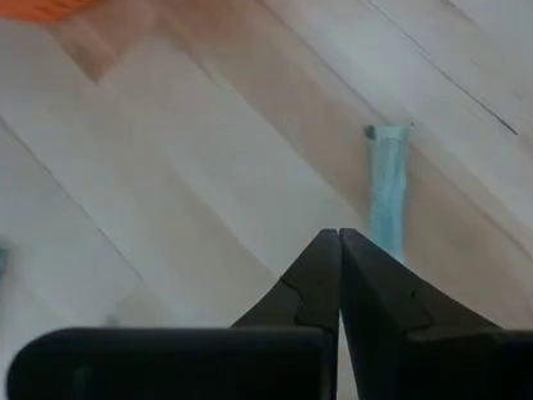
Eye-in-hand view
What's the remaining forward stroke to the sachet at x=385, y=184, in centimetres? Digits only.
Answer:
6.1
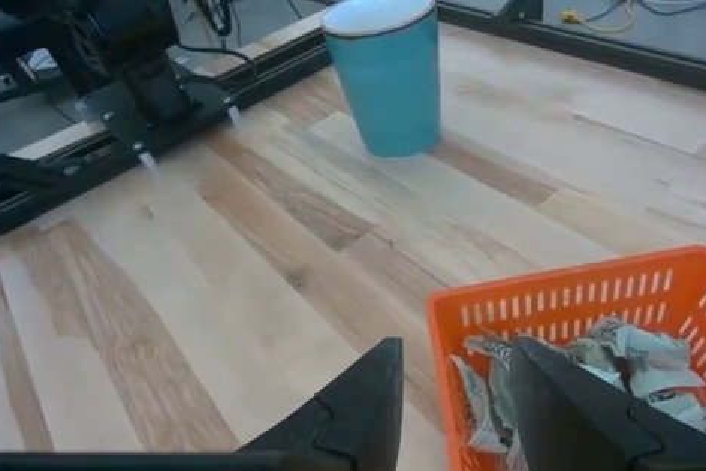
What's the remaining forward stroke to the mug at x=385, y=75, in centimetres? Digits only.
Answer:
33.0
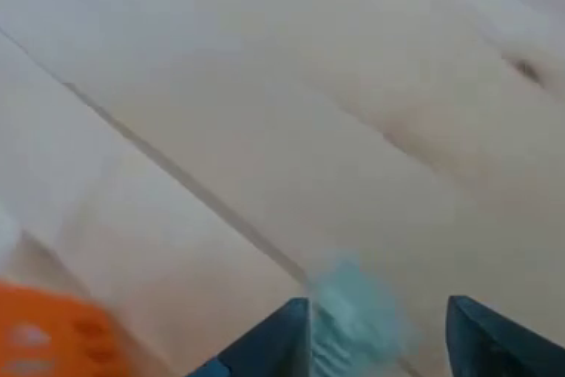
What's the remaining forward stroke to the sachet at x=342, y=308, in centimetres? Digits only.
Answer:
1.1
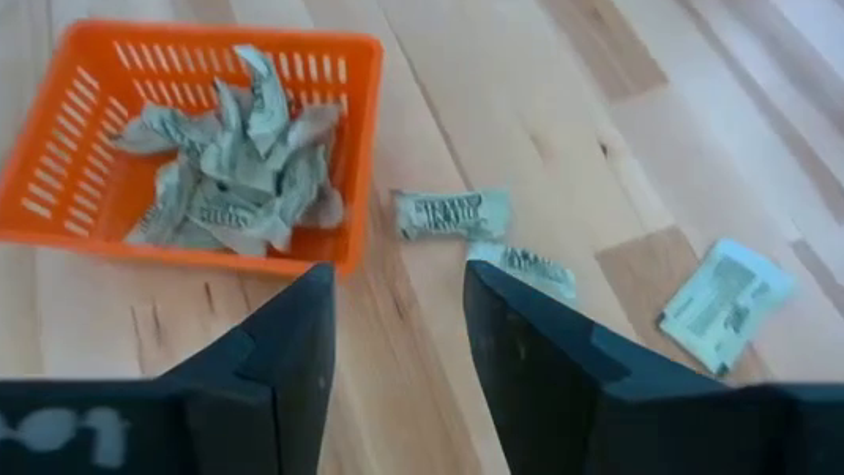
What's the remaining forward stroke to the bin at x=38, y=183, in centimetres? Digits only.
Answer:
11.7
